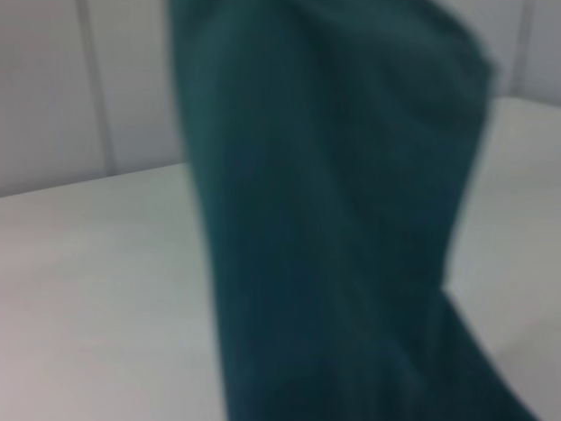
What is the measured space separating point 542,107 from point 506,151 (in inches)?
10.59

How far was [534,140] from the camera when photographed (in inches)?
31.70

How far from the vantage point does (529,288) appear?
442 mm

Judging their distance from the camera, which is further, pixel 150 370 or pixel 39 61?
pixel 39 61

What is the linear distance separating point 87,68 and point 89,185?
13.3 cm

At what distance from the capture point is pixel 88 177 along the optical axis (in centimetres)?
65.0

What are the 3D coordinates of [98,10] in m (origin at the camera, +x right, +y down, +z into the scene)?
(-0.192, -0.212, 0.585)

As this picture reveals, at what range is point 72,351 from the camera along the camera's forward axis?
372mm

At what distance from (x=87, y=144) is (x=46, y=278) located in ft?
0.728

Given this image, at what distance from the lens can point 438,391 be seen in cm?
33.4

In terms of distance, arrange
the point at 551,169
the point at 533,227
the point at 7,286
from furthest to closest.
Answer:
the point at 551,169 > the point at 533,227 > the point at 7,286

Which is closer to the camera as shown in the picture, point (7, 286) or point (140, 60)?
point (7, 286)

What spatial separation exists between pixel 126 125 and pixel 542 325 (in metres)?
0.485

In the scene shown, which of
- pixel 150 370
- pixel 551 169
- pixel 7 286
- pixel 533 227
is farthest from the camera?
pixel 551 169

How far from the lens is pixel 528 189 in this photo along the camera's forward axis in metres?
0.635

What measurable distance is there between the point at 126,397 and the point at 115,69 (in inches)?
15.87

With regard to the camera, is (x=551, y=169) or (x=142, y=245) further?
(x=551, y=169)

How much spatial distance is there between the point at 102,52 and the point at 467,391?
0.497 m

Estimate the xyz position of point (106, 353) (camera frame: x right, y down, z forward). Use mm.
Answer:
(-116, 96, 370)

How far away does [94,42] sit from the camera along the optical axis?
595 millimetres

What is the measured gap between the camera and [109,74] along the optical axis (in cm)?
61.6

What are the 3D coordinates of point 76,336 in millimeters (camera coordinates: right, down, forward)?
(-143, 88, 387)

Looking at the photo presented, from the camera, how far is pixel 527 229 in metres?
0.541
